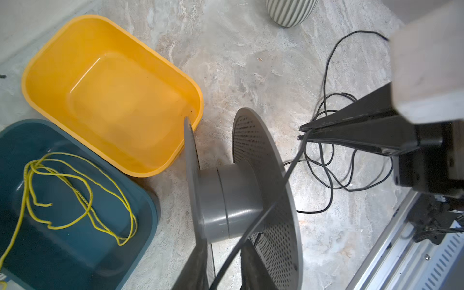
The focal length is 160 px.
Which way does the teal bin at pixel x=76, y=258 travel if it's shoved outward, away from the photo's middle, left or right? Return JSON.
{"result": "left"}
Sliding the camera sideways to centre the teal bin at pixel x=76, y=258, which way should it move, right or left? Return JSON.
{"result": "left"}
